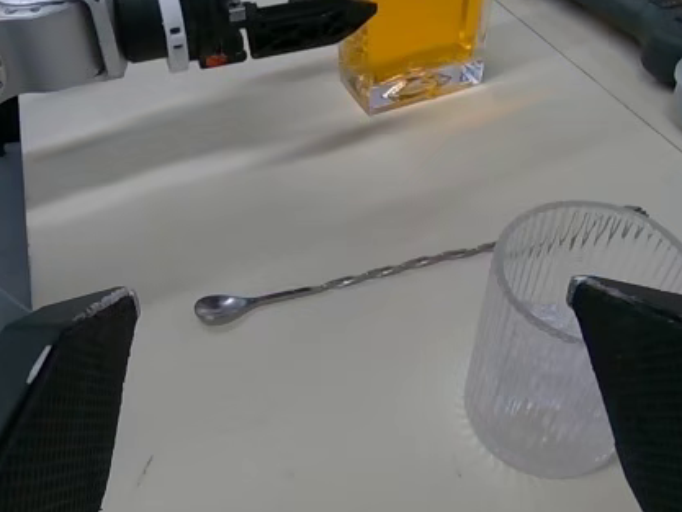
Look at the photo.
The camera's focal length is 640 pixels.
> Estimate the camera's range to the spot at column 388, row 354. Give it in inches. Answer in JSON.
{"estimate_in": 12.2}
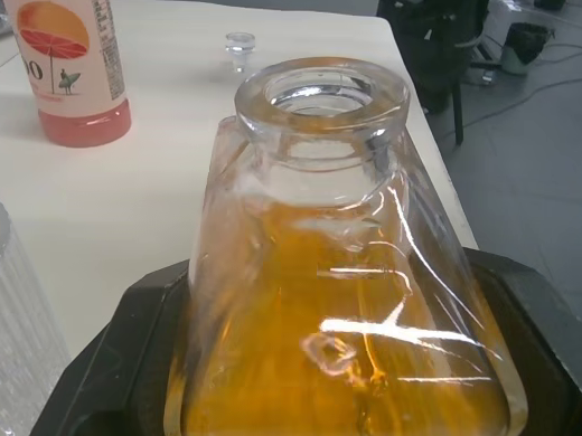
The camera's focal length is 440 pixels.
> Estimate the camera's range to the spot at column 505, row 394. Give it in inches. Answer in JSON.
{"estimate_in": 2.5}
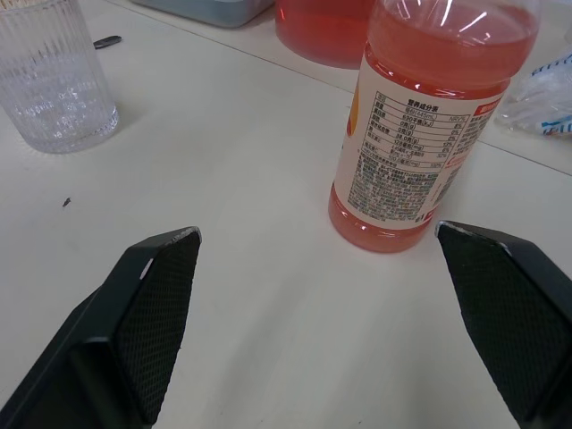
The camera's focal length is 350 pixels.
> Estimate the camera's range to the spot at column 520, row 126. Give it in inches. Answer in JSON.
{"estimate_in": 11.2}
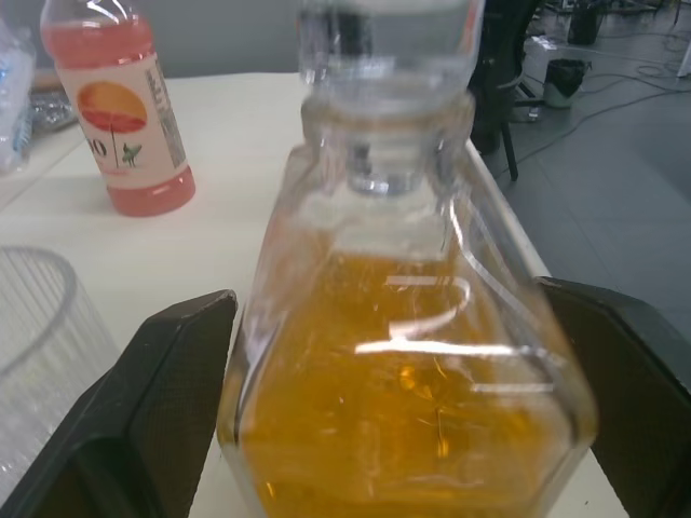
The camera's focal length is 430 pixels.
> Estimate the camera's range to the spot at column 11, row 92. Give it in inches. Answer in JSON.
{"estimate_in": 15.0}
